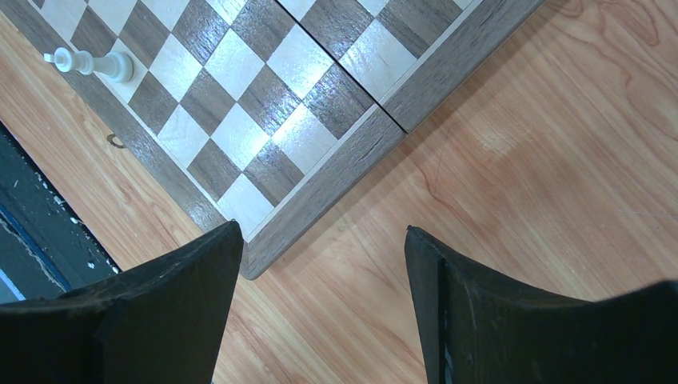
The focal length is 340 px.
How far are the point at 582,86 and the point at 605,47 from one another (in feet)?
0.065

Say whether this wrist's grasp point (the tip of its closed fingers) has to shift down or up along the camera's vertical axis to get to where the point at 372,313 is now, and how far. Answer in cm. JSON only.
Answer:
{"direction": "down", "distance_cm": 6.7}

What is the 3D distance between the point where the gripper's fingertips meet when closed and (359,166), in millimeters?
57

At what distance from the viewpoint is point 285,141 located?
0.665 ft

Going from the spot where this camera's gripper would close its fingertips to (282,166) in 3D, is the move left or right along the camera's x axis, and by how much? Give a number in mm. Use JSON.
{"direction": "left", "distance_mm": 26}

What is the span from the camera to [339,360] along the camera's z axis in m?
0.253

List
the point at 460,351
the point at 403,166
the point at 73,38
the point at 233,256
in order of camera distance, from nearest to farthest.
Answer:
the point at 460,351, the point at 233,256, the point at 403,166, the point at 73,38

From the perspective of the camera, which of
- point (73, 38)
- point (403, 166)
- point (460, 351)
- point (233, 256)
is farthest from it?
point (73, 38)

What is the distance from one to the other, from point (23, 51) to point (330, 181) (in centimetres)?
28.9

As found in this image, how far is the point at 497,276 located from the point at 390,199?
13.1 centimetres

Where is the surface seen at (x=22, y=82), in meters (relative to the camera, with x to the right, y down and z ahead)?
(-0.265, -0.091, 0.288)

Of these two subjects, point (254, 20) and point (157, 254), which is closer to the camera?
point (254, 20)

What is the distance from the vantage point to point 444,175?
20.6 centimetres

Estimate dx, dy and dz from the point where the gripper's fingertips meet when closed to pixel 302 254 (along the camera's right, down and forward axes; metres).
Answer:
(-0.017, 0.027, 0.095)

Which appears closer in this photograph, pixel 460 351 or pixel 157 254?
pixel 460 351

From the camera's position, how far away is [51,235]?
31.7cm

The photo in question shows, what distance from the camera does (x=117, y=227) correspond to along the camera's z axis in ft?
0.952

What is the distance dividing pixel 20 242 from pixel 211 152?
0.254 meters

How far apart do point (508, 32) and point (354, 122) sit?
0.278 ft

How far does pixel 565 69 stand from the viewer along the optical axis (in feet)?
0.581

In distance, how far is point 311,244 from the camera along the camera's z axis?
24.0 cm

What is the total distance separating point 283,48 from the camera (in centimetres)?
19.2

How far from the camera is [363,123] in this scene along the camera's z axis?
187mm

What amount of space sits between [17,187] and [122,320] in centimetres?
35.7

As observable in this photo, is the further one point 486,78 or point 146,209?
point 146,209

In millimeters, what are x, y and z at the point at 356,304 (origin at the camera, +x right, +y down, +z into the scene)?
(14, 80, 240)

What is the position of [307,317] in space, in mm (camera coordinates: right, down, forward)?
(-21, 94, 254)
